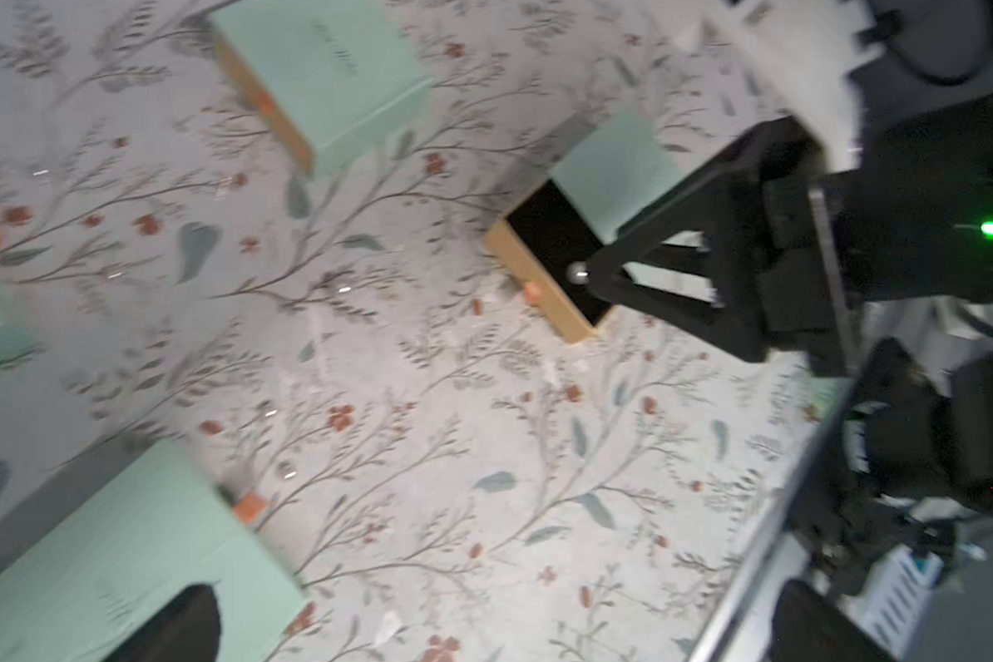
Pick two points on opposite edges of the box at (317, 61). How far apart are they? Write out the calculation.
Physical size ≈ 9.5 cm
Endpoints: (255, 107), (384, 13)
Apparent size = √((384 - 255)² + (107 - 13)²) = 160 px
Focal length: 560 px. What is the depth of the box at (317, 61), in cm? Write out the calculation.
Depth = focal length · physical size / apparent size = 560 · 9.5 / 160 = 33.2 cm
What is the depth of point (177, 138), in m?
0.31
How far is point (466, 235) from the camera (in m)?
0.36
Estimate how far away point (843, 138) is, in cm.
17.0
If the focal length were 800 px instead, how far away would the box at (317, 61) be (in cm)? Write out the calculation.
Depth = focal length · physical size / apparent size = 800 · 9.5 / 160 = 47.5 cm
